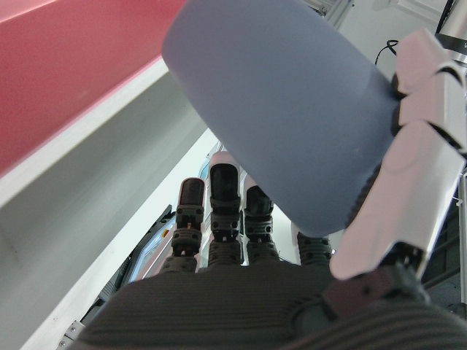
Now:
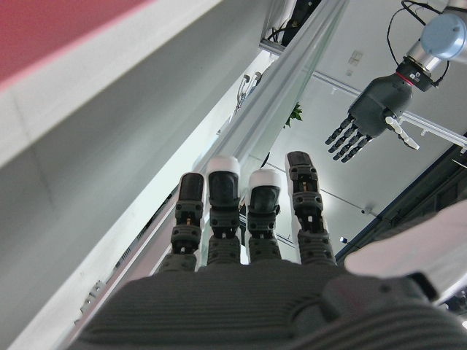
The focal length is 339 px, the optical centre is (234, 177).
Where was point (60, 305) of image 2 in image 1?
out of view
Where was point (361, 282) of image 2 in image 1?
on the gripper
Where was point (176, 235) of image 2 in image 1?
on the gripper
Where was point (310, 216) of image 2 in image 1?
moved
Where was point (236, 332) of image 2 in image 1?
on the gripper
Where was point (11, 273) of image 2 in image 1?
out of view
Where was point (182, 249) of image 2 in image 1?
on the gripper
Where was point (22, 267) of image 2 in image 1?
out of view
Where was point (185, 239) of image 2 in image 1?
on the gripper
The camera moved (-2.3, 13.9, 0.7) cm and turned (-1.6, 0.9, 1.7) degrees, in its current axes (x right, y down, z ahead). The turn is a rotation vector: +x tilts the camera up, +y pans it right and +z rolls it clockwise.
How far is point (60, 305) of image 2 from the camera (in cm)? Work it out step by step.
In image 1: out of view, so can't triangulate
Estimated depth ≈ 70.7 cm
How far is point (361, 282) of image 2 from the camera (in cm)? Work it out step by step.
In image 1: it moves with the camera, so can't triangulate
Estimated depth ≈ 7.8 cm
